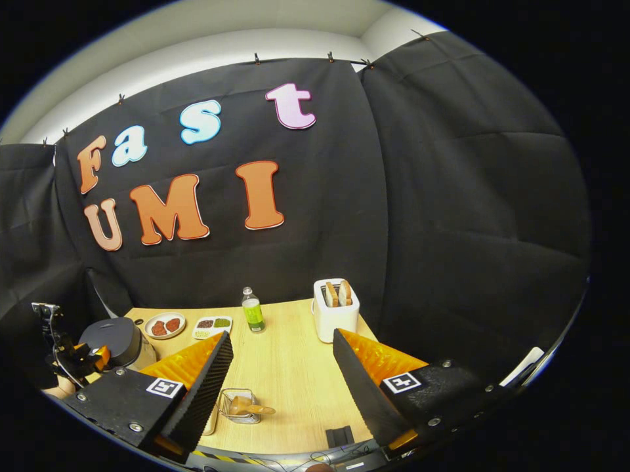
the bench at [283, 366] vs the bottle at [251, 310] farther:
The bottle
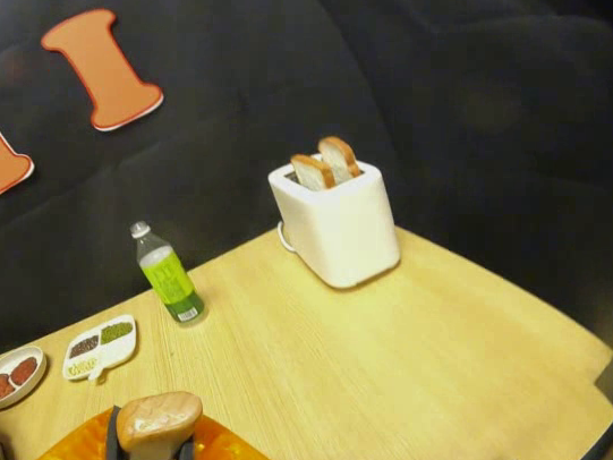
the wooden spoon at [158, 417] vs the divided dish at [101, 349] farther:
The divided dish
